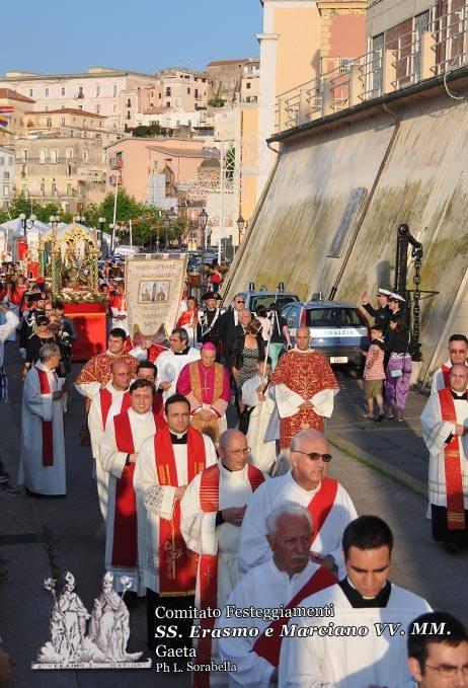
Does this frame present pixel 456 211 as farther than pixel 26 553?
Yes

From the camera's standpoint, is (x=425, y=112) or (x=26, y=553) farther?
(x=425, y=112)

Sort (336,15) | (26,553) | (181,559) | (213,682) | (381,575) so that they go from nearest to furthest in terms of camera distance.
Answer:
(381,575) < (213,682) < (181,559) < (26,553) < (336,15)

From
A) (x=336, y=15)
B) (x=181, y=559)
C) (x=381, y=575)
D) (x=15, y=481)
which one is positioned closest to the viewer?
(x=381, y=575)

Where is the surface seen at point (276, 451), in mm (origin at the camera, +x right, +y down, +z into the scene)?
(420, 1073, 12750)

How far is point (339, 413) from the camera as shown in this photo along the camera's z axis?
1973 centimetres

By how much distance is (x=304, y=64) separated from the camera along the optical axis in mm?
52250

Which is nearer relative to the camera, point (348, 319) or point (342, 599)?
point (342, 599)

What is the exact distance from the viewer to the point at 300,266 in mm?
33969

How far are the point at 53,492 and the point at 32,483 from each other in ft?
0.93

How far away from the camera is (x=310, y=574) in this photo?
5.58 m

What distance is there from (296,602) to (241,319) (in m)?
13.4

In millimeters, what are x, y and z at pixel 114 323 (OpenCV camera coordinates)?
(-2298, -391, 24625)

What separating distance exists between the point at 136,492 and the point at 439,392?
3427 millimetres

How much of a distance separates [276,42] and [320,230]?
69.7ft

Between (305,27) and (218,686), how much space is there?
158ft

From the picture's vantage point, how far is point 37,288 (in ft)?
102

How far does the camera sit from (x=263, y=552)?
638cm

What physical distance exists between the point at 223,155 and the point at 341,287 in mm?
31717

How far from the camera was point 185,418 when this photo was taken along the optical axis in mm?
8305

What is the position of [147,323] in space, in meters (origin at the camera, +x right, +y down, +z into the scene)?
(-1.05, -0.25, 15.48)

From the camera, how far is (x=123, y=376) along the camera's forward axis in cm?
1080

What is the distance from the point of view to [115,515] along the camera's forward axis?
956 centimetres
